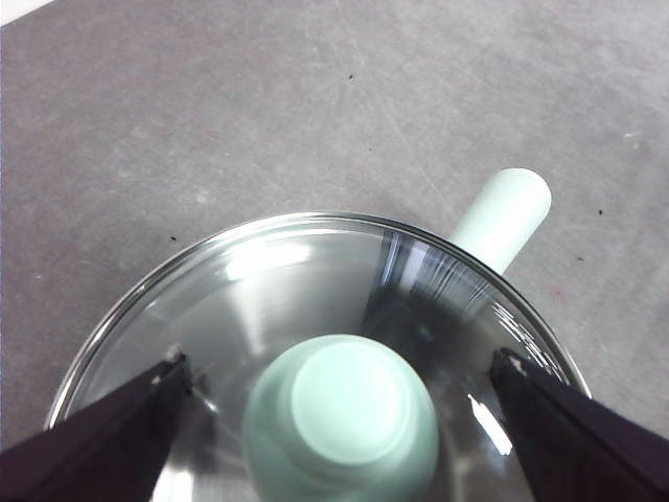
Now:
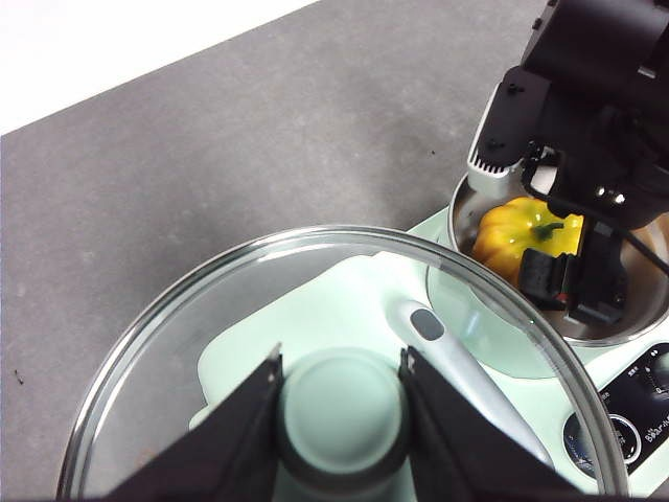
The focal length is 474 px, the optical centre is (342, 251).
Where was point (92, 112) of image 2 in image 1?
out of view
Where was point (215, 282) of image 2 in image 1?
moved
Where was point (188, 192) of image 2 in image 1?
out of view
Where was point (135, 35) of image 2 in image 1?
out of view
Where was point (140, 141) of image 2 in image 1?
out of view
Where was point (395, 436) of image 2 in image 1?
moved
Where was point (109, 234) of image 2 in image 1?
out of view
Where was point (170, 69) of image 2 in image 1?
out of view
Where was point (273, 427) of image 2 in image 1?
on the gripper
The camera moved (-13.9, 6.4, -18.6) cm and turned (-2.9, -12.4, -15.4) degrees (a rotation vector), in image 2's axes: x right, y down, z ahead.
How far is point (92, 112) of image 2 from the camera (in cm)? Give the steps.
Match in image 1: out of view, so can't triangulate
Depth ≈ 54.7 cm
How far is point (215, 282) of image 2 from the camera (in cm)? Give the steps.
Match in image 1: it moved, so can't triangulate
Depth ≈ 16.0 cm
